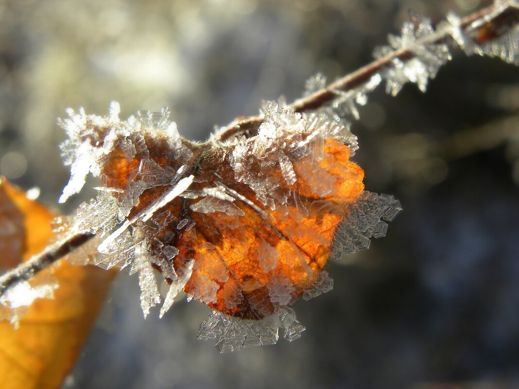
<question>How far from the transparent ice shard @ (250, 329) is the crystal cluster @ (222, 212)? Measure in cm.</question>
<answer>1.0 centimetres</answer>
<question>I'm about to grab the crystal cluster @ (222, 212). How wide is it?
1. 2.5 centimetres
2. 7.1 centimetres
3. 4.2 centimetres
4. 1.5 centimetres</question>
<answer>1</answer>
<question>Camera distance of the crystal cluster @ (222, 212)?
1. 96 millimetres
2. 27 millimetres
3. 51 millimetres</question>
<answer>3</answer>
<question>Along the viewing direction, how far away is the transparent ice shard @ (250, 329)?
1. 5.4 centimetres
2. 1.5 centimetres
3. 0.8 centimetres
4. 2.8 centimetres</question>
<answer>1</answer>
